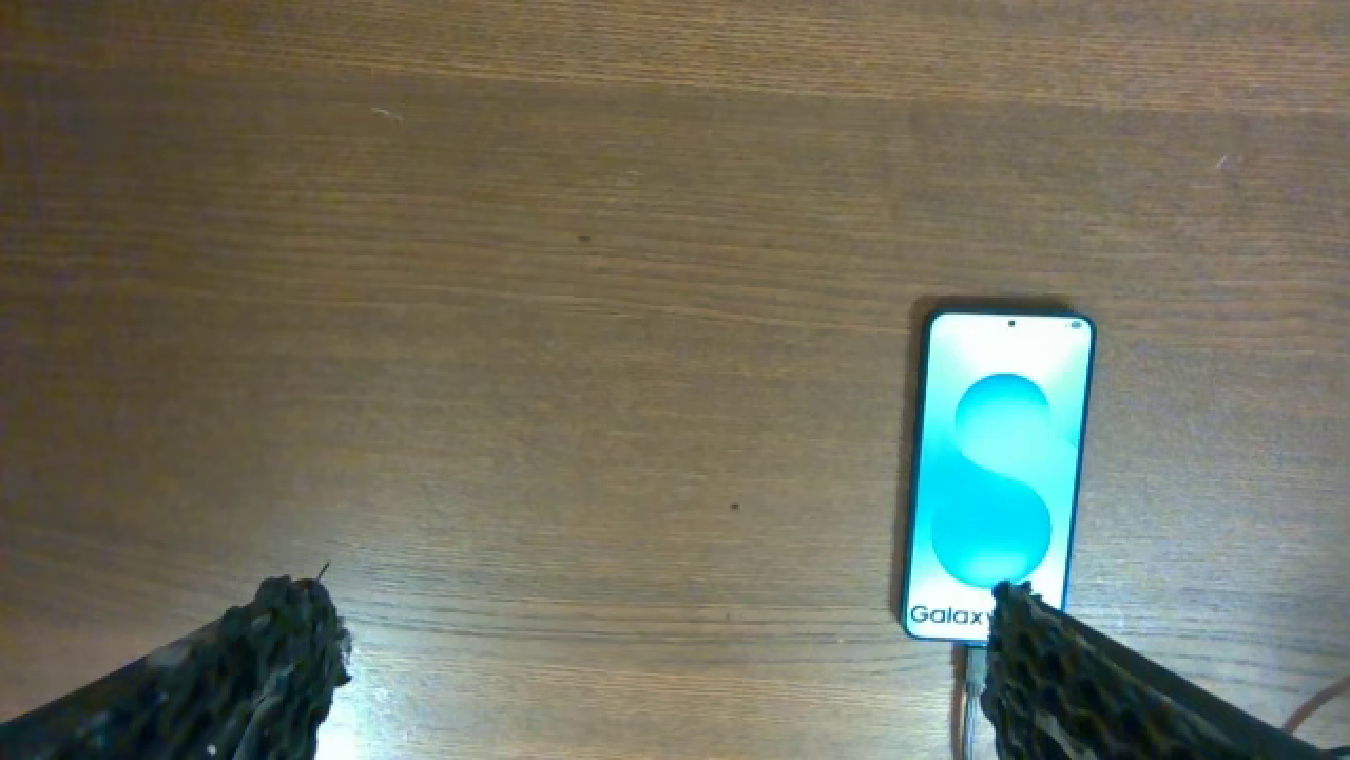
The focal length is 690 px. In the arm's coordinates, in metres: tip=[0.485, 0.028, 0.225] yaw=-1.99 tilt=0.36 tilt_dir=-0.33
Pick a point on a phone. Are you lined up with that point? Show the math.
Phone: at (1005, 376)
Spot straight below the gripper: (690, 406)
Offset right in the image ≈ 0.144 m
Offset up in the image ≈ 0.017 m
Image right, in the arm's axes = (cos(yaw), sin(yaw)) = (cos(-1.99), sin(-1.99)) = (-0.407, -0.913)
Image up, in the arm's axes = (-sin(yaw), cos(yaw)) = (0.913, -0.407)
Move = offset right * image right + offset up * image up = 0.144 * (-0.407, -0.913) + 0.017 * (0.913, -0.407) = (-0.043, -0.138) m
New position = tip + move = (0.485, 0.028) + (-0.043, -0.138) = (0.442, -0.110) m
Length of the move = sqrt((-0.043)^2 + (-0.138)^2) = 0.145 m
Lined up (within 0.02 m)? 0.145 >= 0.02, so no
